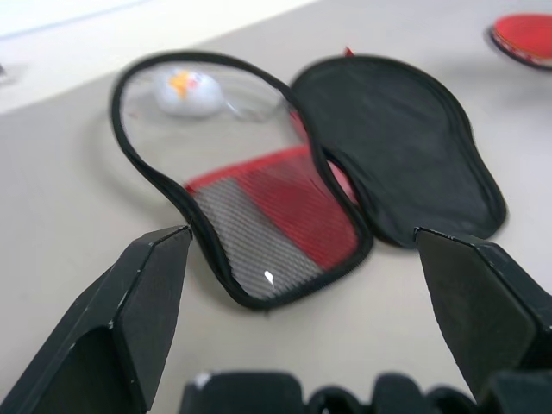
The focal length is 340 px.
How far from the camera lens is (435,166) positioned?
0.294m

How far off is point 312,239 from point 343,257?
2.4 centimetres

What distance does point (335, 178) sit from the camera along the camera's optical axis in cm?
26.3

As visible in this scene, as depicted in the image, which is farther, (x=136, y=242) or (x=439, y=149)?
(x=439, y=149)

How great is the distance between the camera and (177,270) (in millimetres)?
91

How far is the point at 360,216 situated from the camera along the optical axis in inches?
9.85

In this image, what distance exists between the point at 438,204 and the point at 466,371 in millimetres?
213

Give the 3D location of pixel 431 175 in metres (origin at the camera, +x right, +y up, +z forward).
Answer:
(0.131, 0.028, 0.287)

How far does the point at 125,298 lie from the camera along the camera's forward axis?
62 mm

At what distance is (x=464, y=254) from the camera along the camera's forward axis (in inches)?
3.14

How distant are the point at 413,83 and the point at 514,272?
34.4 cm

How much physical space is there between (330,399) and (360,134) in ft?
0.906

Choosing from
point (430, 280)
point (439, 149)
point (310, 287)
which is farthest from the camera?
point (439, 149)

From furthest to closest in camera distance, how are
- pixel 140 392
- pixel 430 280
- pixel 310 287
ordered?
1. pixel 310 287
2. pixel 430 280
3. pixel 140 392

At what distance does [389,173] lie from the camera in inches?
11.10

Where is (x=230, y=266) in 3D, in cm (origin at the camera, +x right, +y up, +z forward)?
(-2.8, -3.6, 21.4)

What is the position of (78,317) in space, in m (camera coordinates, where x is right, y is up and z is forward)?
(-0.035, -0.019, 0.060)

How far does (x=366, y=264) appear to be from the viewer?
240mm

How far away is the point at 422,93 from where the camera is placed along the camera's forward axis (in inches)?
13.91

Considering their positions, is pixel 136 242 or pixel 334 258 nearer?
pixel 136 242

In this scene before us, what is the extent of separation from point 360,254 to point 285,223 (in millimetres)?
55

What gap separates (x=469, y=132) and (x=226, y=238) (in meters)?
0.256

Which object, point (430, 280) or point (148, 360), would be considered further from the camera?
point (430, 280)
